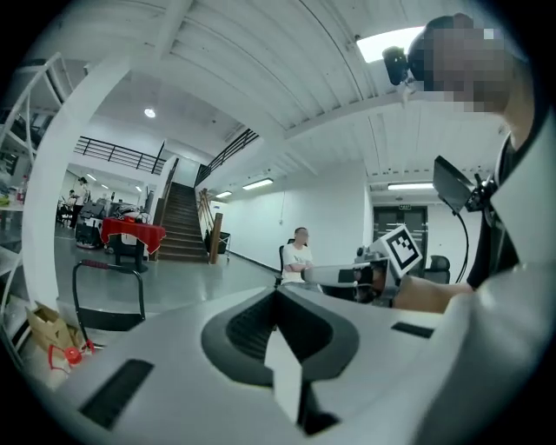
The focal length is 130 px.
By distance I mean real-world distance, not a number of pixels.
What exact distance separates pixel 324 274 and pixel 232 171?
3.567 m

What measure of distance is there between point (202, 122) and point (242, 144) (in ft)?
12.101

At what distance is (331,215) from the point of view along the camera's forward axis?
97.91 inches

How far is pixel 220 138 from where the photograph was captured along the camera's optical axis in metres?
5.991

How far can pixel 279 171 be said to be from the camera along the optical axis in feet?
11.081

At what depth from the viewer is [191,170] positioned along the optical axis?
23.175 ft

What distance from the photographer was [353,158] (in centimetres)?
226.1

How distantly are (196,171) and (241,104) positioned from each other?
7825 mm

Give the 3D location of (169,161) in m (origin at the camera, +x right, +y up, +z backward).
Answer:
(-2.820, 1.641, -2.720)

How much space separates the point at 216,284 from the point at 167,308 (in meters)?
0.992

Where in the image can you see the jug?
(62, 364)

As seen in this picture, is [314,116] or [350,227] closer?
[314,116]

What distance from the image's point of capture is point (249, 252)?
13.377 ft

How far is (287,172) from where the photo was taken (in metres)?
3.351

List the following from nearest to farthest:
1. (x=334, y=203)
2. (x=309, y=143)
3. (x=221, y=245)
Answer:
1. (x=309, y=143)
2. (x=334, y=203)
3. (x=221, y=245)

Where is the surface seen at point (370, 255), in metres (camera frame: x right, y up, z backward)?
(0.164, -0.056, -0.196)

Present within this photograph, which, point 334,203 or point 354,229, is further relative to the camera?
point 334,203

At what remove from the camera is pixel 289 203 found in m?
3.291
